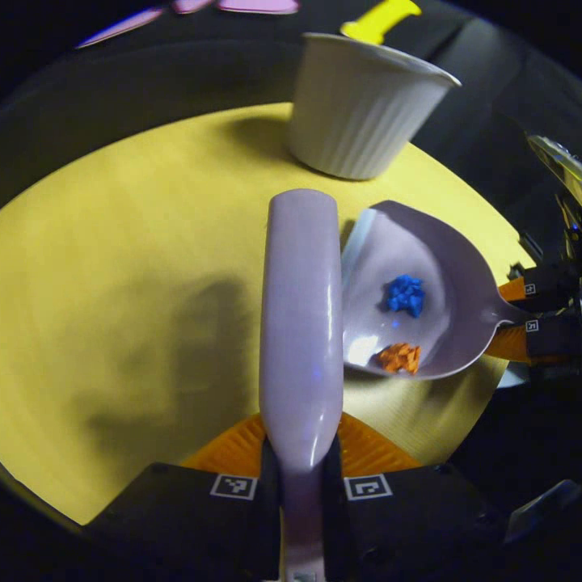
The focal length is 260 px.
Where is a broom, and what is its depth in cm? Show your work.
Location: (301, 323)
Edges: (259, 385), (342, 385)
Span in pixels = 342 − 259 = 83 px
Physical span ≈ 3.7 cm
Depth = focal length × physical span ÷ span in pixels = 260 × 3.7 ÷ 83 = 11.6 cm
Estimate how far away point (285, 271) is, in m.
0.121
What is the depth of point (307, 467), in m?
0.092
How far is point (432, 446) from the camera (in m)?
0.203
